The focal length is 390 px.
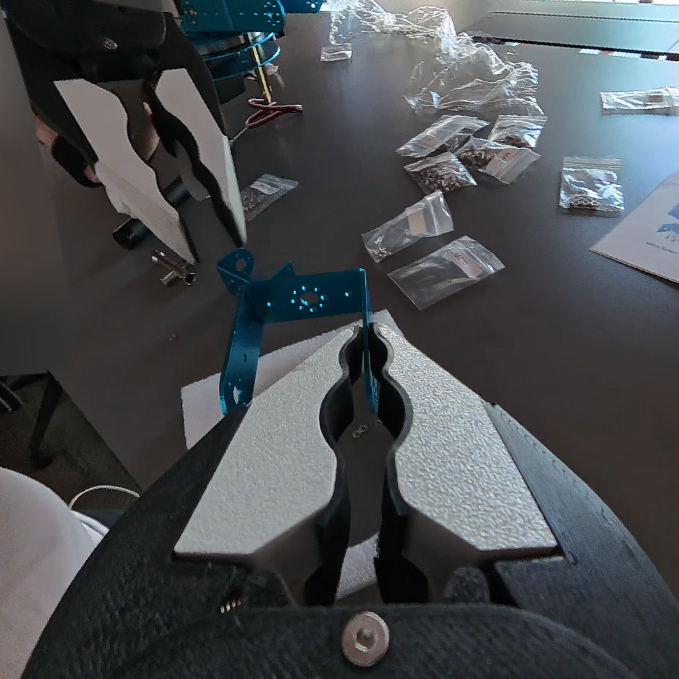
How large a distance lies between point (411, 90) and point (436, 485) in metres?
0.47

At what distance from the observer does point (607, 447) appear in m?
0.16

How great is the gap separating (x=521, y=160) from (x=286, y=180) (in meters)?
0.19

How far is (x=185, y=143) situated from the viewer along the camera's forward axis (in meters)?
0.25

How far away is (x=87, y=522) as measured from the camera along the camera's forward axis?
0.28 m

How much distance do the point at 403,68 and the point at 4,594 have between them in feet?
1.90

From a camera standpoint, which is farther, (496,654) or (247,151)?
(247,151)

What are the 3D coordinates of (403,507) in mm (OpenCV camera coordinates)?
(12, 31, 69)

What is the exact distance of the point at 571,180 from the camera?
28.3 centimetres

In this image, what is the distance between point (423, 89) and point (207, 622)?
487 millimetres

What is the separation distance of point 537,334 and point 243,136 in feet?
1.22

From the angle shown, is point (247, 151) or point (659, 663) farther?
point (247, 151)

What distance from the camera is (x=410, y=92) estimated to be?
430 millimetres

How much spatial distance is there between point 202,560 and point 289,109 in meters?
0.47

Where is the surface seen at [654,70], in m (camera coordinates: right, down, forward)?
(0.309, -0.259, 0.374)

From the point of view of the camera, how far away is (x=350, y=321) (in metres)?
0.24

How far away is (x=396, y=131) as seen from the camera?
38.6 centimetres

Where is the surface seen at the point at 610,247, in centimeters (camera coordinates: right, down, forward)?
(17.0, -5.7, 23.5)

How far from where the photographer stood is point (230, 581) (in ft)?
0.20

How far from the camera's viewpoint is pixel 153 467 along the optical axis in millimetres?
198
